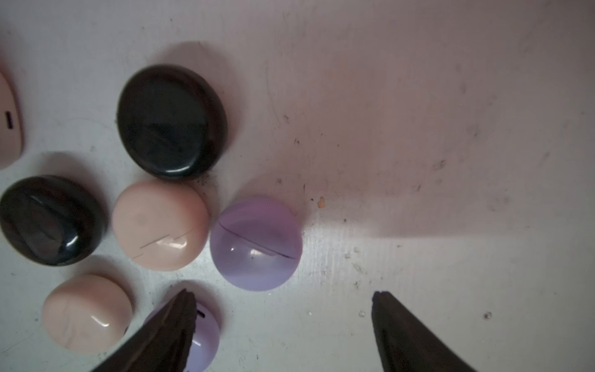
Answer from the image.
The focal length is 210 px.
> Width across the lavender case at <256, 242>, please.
5 cm
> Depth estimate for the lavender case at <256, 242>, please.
10 cm
